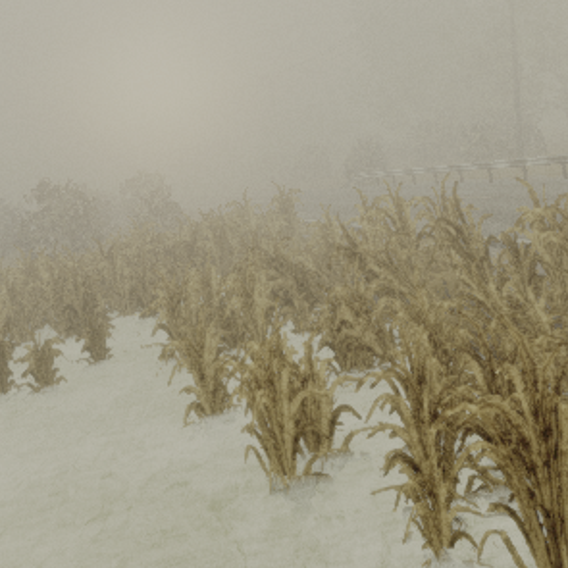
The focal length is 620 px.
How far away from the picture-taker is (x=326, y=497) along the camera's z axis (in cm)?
634

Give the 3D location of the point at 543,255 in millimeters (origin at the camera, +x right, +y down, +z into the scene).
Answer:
(3053, -387, 7390)

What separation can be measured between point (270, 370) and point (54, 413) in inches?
233

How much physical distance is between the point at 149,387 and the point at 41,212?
59.9 ft

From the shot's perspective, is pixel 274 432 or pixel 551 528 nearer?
pixel 551 528

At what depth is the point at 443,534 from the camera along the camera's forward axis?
4544 mm

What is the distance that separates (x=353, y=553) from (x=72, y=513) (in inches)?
133

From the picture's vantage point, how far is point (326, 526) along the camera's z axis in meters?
6.08

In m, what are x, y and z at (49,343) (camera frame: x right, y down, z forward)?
(-3.77, 0.90, 9.92)

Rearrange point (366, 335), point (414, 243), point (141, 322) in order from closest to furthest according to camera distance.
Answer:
point (366, 335), point (414, 243), point (141, 322)

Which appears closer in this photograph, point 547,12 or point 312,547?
point 312,547

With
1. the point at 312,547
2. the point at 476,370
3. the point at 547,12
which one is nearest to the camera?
the point at 476,370

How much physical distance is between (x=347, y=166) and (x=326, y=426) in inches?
1299

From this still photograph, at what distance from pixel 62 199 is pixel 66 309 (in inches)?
611

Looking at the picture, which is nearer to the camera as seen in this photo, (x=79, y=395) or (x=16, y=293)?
(x=79, y=395)

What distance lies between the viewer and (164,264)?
14.1 m

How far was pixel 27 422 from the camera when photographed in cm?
1009

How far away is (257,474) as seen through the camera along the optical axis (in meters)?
7.27

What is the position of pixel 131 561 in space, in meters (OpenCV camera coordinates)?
(-1.45, 2.55, 6.13)

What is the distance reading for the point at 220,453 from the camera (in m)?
7.80

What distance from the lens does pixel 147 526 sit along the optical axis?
665 cm
